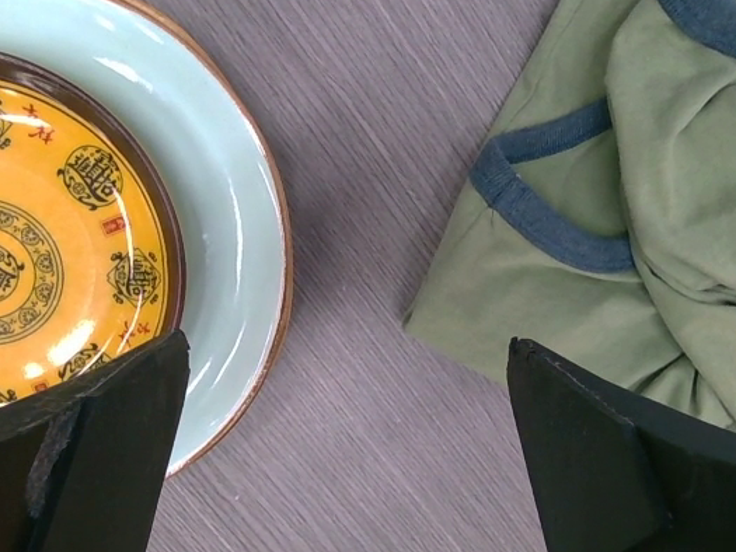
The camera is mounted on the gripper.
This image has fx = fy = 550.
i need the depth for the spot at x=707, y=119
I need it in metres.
0.215
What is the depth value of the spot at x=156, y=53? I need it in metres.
0.191
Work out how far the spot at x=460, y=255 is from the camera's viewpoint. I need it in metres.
0.223
